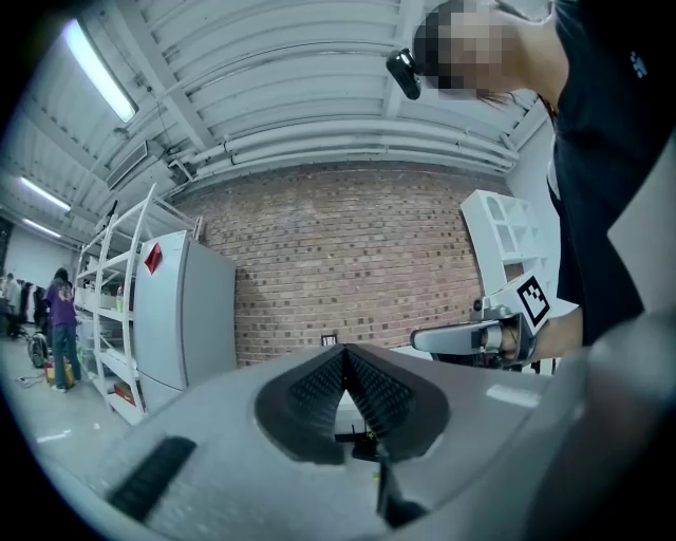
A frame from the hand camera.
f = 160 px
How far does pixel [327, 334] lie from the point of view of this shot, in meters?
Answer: Approximately 1.117 meters.
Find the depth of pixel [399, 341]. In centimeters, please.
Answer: Approximately 109.9 centimeters.
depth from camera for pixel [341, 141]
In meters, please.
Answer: Approximately 1.253 meters.
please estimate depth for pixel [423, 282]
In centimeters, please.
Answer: Approximately 120.3 centimeters.
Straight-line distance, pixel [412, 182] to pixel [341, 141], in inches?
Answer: Approximately 31.7 inches.
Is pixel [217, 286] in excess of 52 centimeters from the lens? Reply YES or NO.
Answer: YES.
